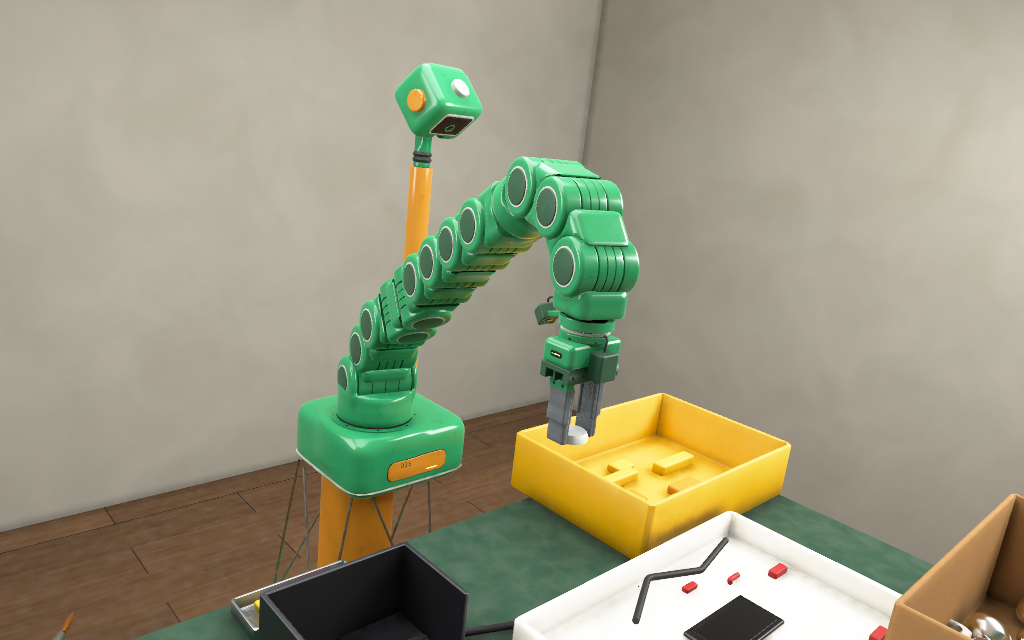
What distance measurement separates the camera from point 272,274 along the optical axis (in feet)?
9.676

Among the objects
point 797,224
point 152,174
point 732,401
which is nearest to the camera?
point 152,174

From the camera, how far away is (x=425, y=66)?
1543 millimetres

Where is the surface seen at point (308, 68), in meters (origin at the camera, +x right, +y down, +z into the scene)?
(-0.787, -0.973, 2.831)

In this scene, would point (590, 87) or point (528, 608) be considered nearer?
point (528, 608)

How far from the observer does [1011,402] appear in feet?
8.635

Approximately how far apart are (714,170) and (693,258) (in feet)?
1.395

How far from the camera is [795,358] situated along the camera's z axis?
10.541 ft

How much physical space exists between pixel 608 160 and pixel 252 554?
254.9cm

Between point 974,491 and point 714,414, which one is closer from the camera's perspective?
point 714,414

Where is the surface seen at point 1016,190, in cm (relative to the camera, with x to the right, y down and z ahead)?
(176.5, -45.3, 256.1)

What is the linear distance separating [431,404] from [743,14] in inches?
97.35

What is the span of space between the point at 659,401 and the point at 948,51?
1.837 metres

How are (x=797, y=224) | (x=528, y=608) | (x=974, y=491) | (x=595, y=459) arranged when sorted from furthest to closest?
(x=797, y=224) > (x=974, y=491) > (x=595, y=459) > (x=528, y=608)

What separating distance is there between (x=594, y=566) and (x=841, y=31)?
8.341 feet

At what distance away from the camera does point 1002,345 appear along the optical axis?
2636mm

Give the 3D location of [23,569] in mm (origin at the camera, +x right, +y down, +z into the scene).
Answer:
(-1561, 797, 2339)

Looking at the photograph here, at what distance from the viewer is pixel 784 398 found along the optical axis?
3.268m

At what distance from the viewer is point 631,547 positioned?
1396 millimetres

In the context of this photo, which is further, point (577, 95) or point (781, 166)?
point (577, 95)

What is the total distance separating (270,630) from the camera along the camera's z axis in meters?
0.974

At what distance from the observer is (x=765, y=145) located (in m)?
3.222

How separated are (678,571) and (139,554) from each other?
200.5cm
